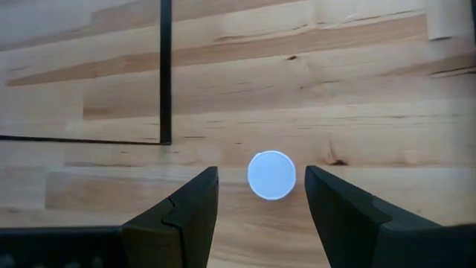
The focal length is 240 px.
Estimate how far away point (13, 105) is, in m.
0.271
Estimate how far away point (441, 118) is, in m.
0.170
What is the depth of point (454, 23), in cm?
17.4
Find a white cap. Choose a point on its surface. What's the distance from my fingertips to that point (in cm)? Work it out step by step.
Where the fingertips would meet: at (265, 176), depth ≈ 10.9 cm
White cap: at (271, 170), depth ≈ 13.2 cm
Ahead = object depth − fingertip depth = 13.2 − 10.9 = 2.3 cm
Right of the fingertips ≈ 0.6 cm
Down from the fingertips ≈ 0.1 cm
Total distance = √(ahead² + right² + down²) = √(2.3² + 0.6² + 0.1²) = 2.4 cm
